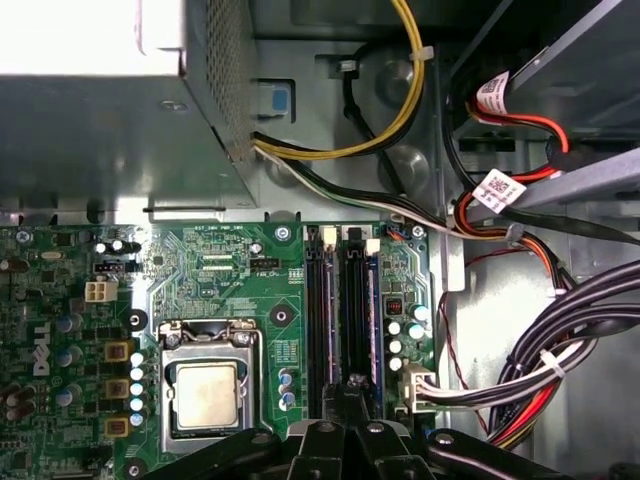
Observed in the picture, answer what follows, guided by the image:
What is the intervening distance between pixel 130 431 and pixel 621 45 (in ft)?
0.852

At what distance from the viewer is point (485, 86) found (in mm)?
166

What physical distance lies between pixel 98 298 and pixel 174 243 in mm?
44

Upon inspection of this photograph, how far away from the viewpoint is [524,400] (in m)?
0.162

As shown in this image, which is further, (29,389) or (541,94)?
(29,389)

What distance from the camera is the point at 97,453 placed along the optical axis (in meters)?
0.197

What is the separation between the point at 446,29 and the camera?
21.8 centimetres

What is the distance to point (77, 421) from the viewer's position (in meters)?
0.197

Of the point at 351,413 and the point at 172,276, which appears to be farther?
the point at 172,276

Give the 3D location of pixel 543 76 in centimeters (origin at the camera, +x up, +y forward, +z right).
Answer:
(6.5, 15.1, 8.7)

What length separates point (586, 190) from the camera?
4.54 inches

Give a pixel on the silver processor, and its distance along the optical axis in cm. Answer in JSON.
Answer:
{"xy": [205, 391], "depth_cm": 19.7}

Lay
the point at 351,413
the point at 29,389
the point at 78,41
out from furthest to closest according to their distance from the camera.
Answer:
the point at 29,389
the point at 351,413
the point at 78,41

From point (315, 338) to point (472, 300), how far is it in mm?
97

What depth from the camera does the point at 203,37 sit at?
0.283ft

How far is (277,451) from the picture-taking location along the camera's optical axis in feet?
0.334

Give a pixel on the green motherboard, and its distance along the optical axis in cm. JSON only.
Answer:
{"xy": [215, 264], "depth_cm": 20.7}

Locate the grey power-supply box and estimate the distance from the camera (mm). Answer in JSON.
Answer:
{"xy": [101, 140], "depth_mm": 103}

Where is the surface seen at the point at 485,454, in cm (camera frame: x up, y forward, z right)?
(-5.2, 9.7, 4.1)

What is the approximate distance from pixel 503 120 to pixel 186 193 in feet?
0.453
